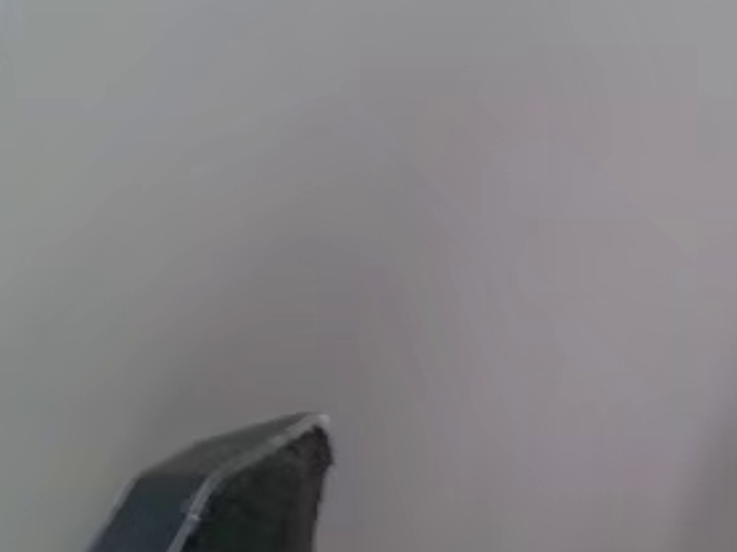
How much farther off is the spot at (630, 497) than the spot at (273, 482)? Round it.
about 5 centimetres

